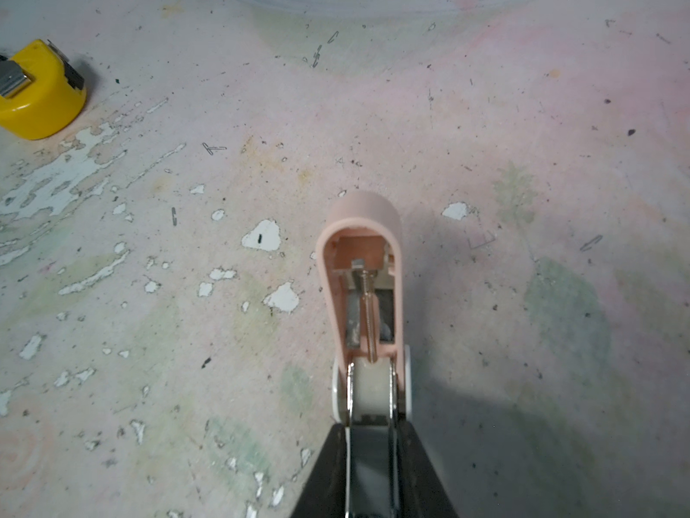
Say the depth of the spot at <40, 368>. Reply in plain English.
Estimated at 0.153 m.
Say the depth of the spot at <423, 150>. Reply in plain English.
Estimated at 0.162 m.
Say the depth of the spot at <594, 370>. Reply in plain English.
Estimated at 0.107 m.
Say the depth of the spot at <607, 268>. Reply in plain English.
Estimated at 0.120 m.
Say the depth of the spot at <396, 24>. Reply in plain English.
Estimated at 0.207 m.
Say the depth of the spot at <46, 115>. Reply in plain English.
Estimated at 0.214 m.
